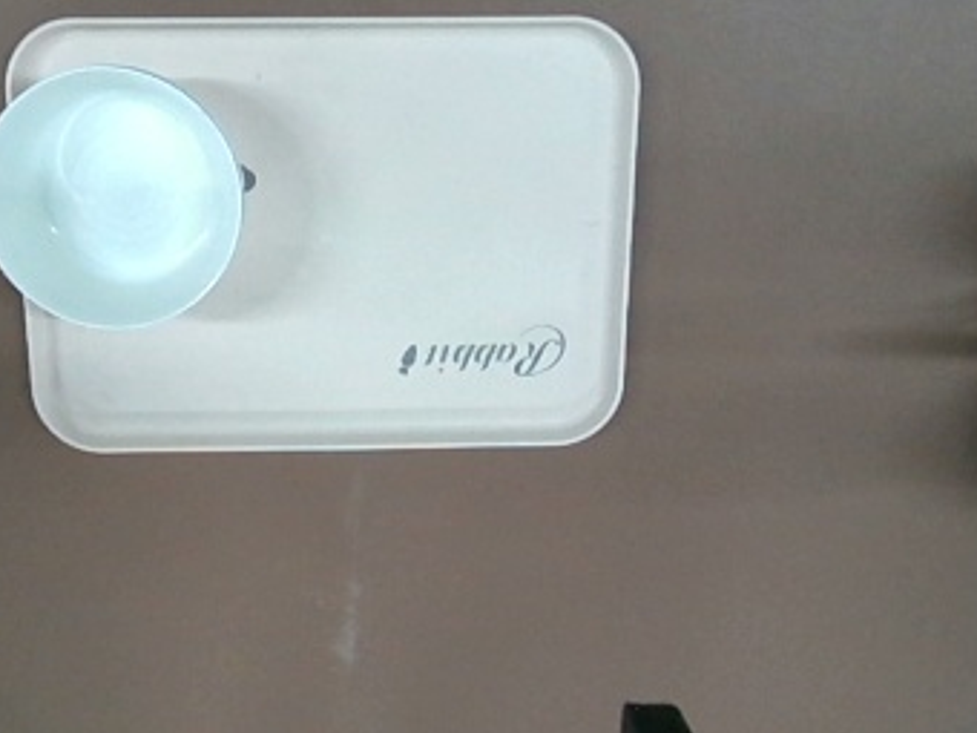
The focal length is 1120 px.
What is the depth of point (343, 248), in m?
0.568
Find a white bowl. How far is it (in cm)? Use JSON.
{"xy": [107, 173], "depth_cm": 53.8}
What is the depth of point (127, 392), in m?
0.584
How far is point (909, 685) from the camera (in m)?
0.646
